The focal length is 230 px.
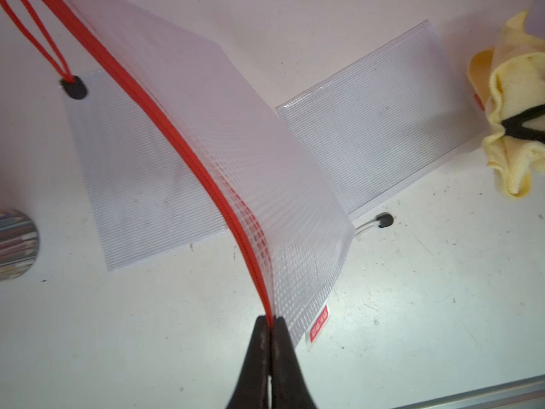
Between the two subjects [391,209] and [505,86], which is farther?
[391,209]

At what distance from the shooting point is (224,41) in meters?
0.302

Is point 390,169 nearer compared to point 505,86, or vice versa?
point 505,86

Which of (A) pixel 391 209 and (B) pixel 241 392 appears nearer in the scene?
(B) pixel 241 392

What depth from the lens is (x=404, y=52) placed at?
1.020ft

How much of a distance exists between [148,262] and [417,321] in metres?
0.350

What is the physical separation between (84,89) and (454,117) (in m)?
0.491

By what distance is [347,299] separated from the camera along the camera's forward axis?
0.971ft

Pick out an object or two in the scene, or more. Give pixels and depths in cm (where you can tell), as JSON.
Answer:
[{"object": "crumpled yellow terry cloth", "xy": [519, 95], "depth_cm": 21.2}, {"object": "clear mesh plastic document bag", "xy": [230, 117]}]

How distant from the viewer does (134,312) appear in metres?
0.284

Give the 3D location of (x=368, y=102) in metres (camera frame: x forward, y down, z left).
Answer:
(0.306, -0.128, -0.128)

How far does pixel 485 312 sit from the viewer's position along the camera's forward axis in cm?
30.3

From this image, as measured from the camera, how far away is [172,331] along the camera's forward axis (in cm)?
28.5

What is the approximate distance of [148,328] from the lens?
0.284 m

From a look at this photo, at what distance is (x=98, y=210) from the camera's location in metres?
0.286

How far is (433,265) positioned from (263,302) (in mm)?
299

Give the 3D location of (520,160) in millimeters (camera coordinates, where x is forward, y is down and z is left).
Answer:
(218, -38, -232)

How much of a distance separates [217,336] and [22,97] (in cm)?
38.6
